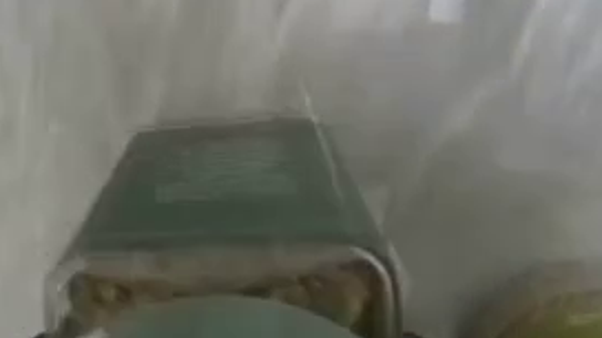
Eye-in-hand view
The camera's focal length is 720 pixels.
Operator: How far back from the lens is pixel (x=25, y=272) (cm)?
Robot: 16.7 centimeters.
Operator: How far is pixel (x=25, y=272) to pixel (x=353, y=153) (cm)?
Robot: 8.3 centimeters.
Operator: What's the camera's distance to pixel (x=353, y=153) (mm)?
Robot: 166 millimeters.
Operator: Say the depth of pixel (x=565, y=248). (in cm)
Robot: 17.6 centimeters.
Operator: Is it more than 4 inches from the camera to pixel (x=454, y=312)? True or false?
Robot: True.
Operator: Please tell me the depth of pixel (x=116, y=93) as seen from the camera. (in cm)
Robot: 15.7 centimeters.
